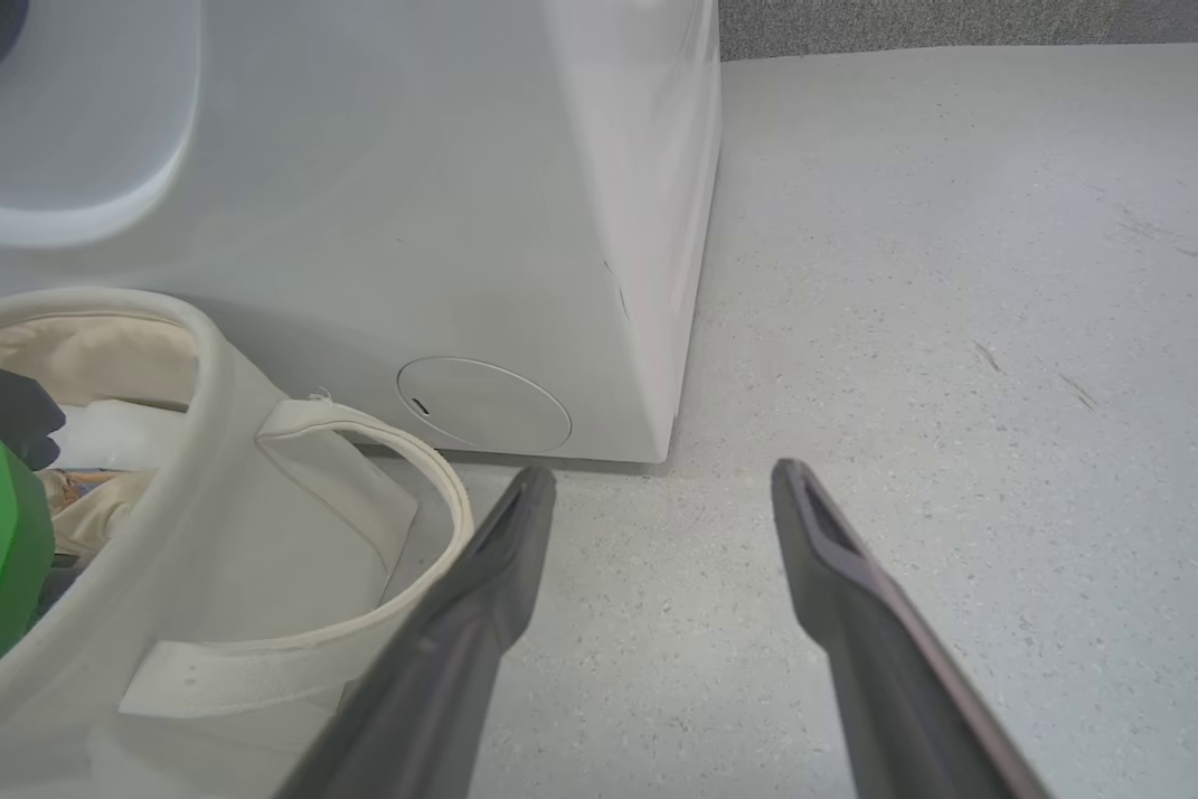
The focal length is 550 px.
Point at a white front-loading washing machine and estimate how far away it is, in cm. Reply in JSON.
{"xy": [452, 201], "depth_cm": 21.1}
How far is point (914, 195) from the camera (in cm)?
55.9
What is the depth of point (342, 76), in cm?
17.4
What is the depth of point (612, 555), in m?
0.369
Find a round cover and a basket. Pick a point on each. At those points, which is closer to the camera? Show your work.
Round cover: pixel (483, 405), depth ≈ 33.6 cm
Basket: pixel (211, 369), depth ≈ 22.6 cm
Depths: 22.6 < 33.6
Closer to the camera: basket
